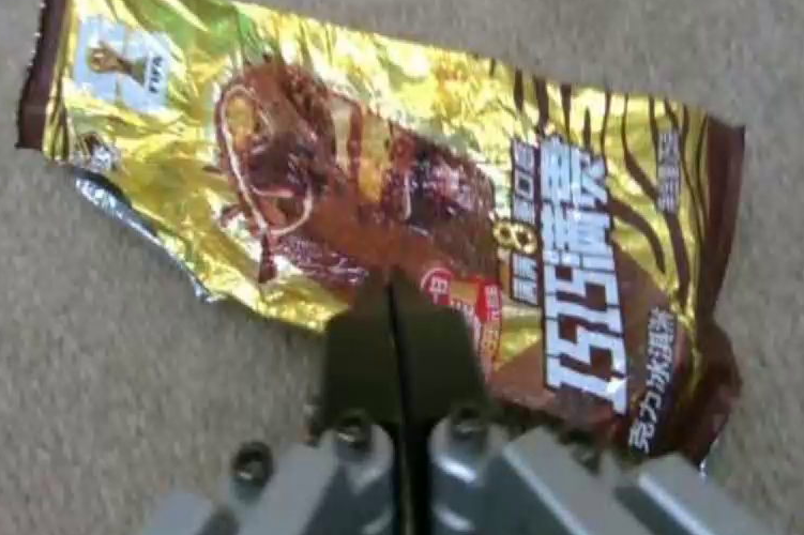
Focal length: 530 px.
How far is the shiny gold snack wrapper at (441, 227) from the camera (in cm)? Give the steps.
True size ~ 20.3 cm
Edge pixels: (18, 128), (718, 293)
Size in pixels = sqrt((718 - 18)**2 + (293 - 128)**2) = 719 px
Depth = focal length * true size / size in pixels = 530 * 20.3 / 719 = 15.0 cm
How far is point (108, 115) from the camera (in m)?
0.17
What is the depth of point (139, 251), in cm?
16.3
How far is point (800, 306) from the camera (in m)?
0.13
